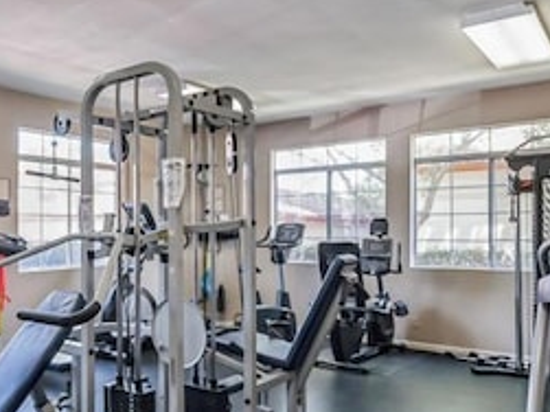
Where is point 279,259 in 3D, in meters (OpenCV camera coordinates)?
(-0.01, 0.53, 5.60)

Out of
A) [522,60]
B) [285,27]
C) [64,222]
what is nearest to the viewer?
[285,27]

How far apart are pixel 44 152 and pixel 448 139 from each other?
4271 mm

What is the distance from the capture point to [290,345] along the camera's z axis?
11.3ft

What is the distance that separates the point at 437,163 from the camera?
6562mm

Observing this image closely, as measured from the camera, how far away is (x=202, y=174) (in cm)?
335

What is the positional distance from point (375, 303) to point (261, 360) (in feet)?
9.65

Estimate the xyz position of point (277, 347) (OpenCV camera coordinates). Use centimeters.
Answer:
(-1, 89, 358)

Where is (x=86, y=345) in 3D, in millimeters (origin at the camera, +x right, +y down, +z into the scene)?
(-952, 696, 2721)

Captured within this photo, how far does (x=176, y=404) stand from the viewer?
253 centimetres

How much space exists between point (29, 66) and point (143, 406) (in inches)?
129

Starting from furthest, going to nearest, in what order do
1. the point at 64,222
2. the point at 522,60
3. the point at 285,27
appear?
the point at 64,222 > the point at 522,60 > the point at 285,27

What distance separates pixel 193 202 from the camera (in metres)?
3.30

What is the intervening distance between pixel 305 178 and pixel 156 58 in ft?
10.8

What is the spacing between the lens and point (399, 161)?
22.1ft

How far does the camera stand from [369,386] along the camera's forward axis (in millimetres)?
4985

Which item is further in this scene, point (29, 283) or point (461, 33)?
point (29, 283)

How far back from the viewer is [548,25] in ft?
14.3

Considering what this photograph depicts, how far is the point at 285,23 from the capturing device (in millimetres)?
3969

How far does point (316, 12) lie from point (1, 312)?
3.87m

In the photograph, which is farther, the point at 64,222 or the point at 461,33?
the point at 64,222

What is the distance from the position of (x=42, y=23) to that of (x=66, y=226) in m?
2.92
